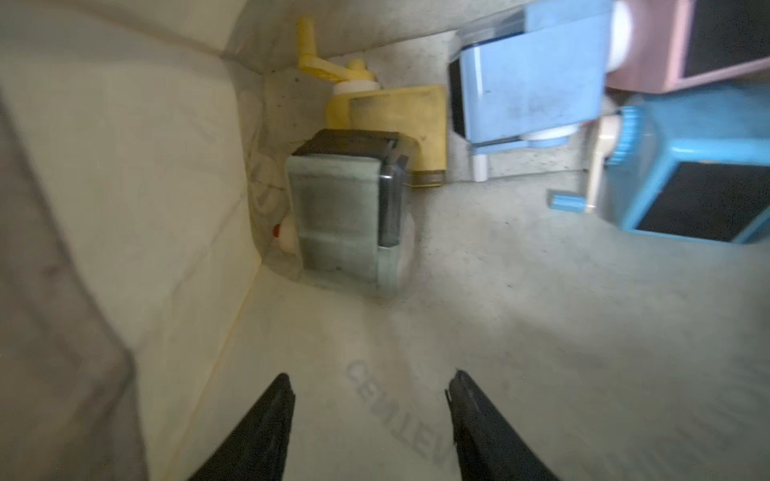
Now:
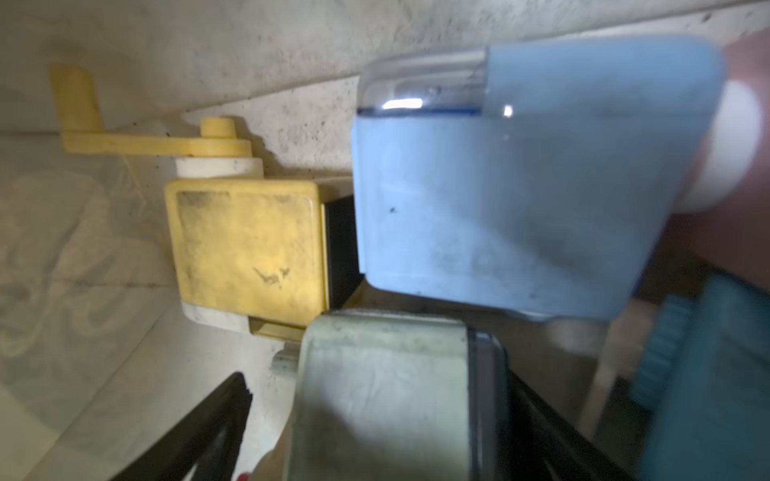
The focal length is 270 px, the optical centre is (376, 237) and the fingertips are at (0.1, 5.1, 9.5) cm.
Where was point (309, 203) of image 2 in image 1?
[441, 93]
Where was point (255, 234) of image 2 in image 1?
[404, 118]
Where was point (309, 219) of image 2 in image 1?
[441, 103]
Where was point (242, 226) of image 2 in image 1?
[395, 114]
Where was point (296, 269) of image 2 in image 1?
[430, 135]
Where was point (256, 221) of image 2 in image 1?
[405, 109]
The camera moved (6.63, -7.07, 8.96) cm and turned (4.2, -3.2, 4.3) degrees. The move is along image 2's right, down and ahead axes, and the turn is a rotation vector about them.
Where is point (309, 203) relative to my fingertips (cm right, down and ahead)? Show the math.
Same point in image 1: (441, 93)
Lens distortion: small
With the camera's turn undone = (441, 93) rotated by (-4.2, 3.2, -4.3) degrees = (444, 111)
Shift in x = 444 − 309 = 135 px
Pixels from centre = 444 − 376 = 68 px
Depth = (focal length × move right − pixels from centre × move ahead) / shift = (270 × 6.63 − 68 × 8.96) / 135 = (1790.1 − 609.28) / 135 = 1180.82 / 135 = 8.7 cm
Right of the camera = (x − centre x) × depth / focal length = (309 − 376) × 8.7 / 270 = -2.2 cm
Down from the camera = (y − centre y) × depth / focal length = (203 − 237) × 8.7 / 270 = -1.1 cm
Offset = (right, down, depth) − fingertips = (-2.2, -1.1, 8.7) − (0.1, 5.1, 9.5) = (-2.3, -6.2, -0.8) cm
Between the fingers? no
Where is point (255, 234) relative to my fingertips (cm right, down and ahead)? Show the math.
Same point in image 1: (404, 118)
Lens distortion: small
With the camera's turn undone = (404, 118) rotated by (-4.2, 3.2, -4.3) degrees = (410, 138)
Shift in x = 410 − 255 = 155 px
Pixels from centre = 410 − 376 = 34 px
Depth = (focal length × move right − pixels from centre × move ahead) / shift = (270 × 6.63 − 34 × 8.96) / 155 = (1790.1 − 304.64) / 155 = 1485.46 / 155 = 9.6 cm
Right of the camera = (x − centre x) × depth / focal length = (255 − 376) × 9.6 / 270 = -4.3 cm
Down from the camera = (y − centre y) × depth / focal length = (234 − 237) × 9.6 / 270 = -0.1 cm
Offset = (right, down, depth) − fingertips = (-4.3, -0.1, 9.6) − (0.1, 5.1, 9.5) = (-4.4, -5.2, 0.1) cm
Between the fingers? no
